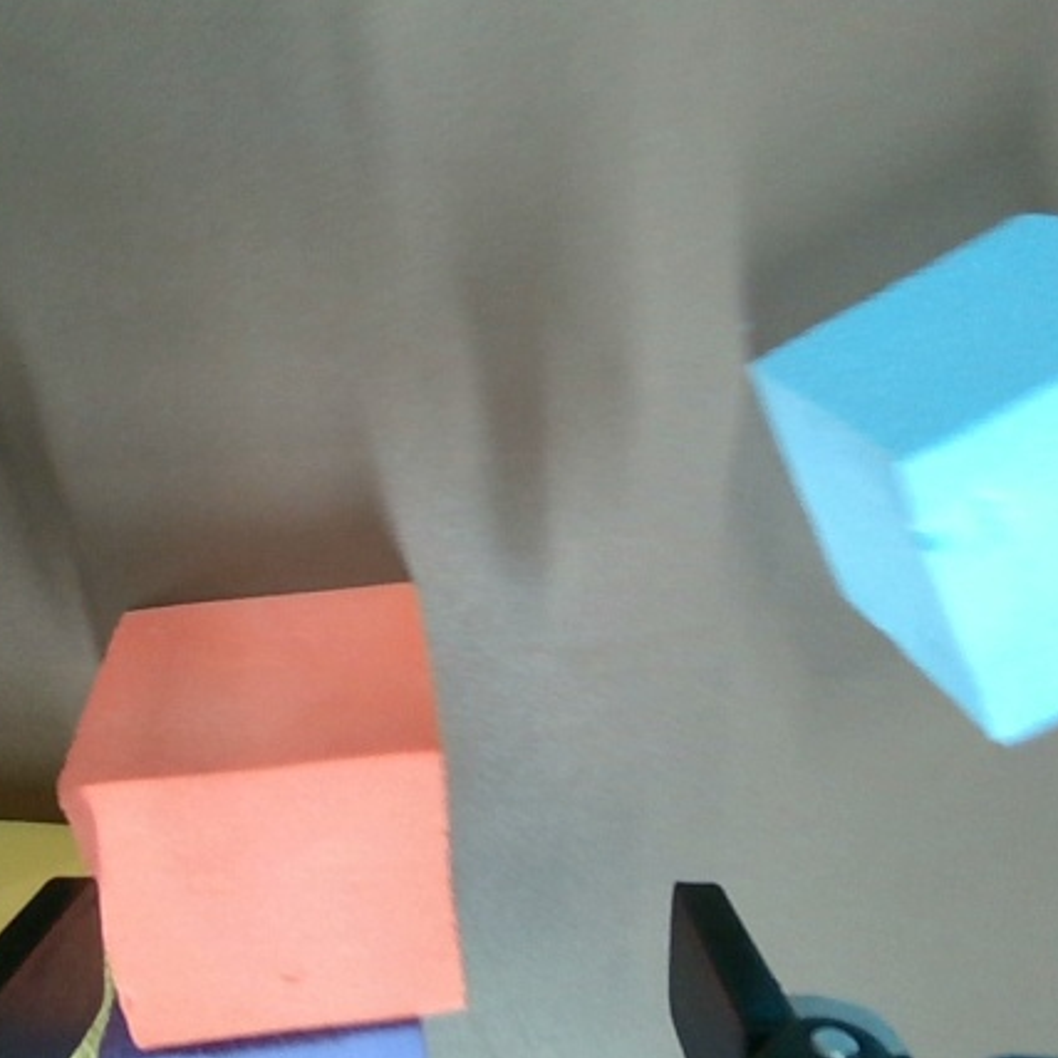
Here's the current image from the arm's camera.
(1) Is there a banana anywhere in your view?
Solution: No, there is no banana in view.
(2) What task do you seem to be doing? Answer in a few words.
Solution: Picking up or sorting coloured blocks
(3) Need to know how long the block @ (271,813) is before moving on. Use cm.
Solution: 8.1
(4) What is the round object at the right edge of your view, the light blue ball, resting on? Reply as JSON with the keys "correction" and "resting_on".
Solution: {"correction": "The light blue object is a block with flat faces, not a ball.", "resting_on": "a plain grey surface"}
